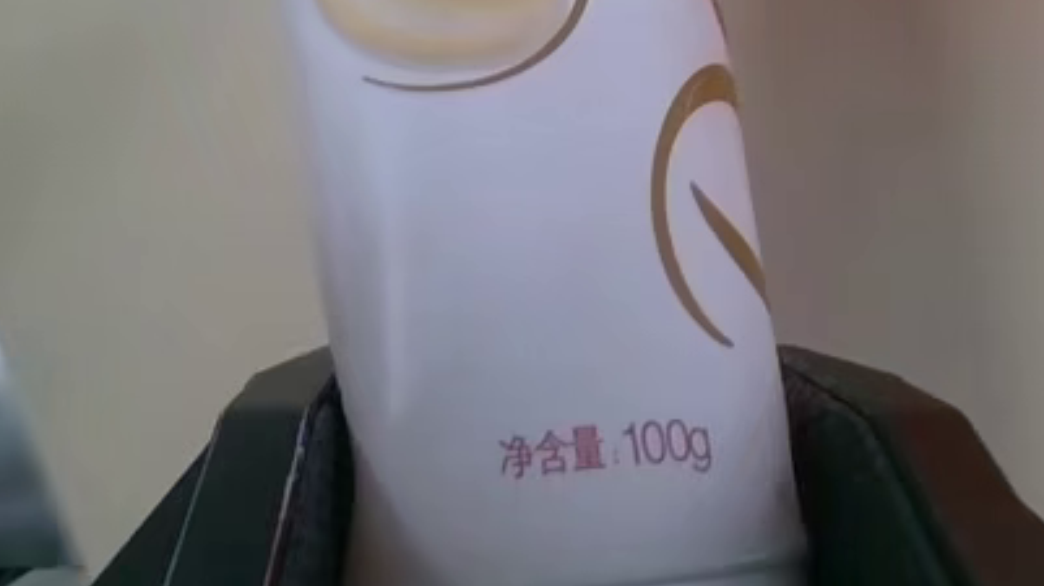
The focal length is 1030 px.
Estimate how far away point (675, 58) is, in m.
0.083
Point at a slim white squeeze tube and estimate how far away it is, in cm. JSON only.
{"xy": [574, 569], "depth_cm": 7.1}
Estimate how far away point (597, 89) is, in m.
0.080
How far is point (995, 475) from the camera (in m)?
0.069
